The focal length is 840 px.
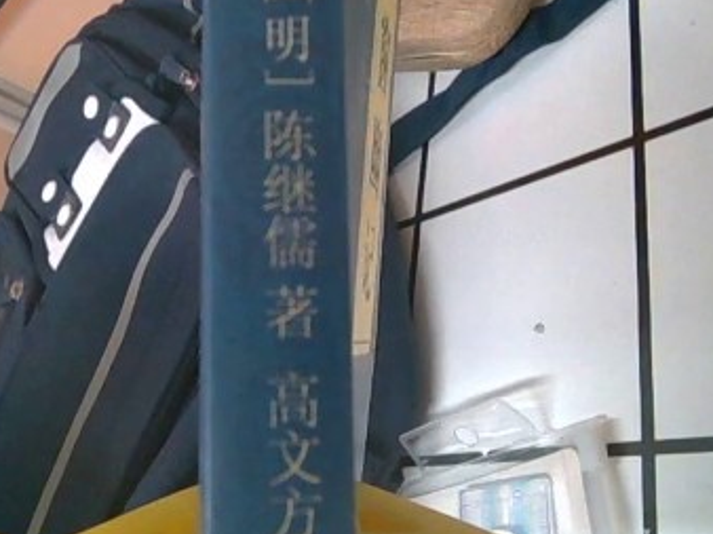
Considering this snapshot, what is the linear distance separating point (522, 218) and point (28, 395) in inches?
11.25

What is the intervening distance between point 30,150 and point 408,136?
0.30 m

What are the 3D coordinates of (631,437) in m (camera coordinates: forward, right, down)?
(0.246, 0.076, 0.048)

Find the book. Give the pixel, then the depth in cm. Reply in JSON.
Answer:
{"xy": [281, 127], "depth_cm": 5.8}

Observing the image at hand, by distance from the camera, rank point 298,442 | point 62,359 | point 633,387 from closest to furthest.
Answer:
point 298,442, point 633,387, point 62,359

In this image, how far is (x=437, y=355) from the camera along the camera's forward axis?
31.6 centimetres

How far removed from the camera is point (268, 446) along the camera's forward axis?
55mm

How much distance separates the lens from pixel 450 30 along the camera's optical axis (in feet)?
1.09

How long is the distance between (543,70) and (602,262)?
0.296ft

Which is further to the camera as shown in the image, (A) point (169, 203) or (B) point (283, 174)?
(A) point (169, 203)

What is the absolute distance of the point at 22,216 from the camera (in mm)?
534

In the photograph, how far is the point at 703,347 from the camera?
0.24 metres

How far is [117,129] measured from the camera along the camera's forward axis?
0.46 meters

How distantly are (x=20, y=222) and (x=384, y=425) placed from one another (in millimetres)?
344

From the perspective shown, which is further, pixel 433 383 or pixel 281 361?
pixel 433 383

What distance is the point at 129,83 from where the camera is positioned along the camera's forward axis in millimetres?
463

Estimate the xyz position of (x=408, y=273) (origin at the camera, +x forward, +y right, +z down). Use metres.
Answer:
(0.341, 0.020, 0.002)

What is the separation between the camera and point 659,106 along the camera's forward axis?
279 millimetres
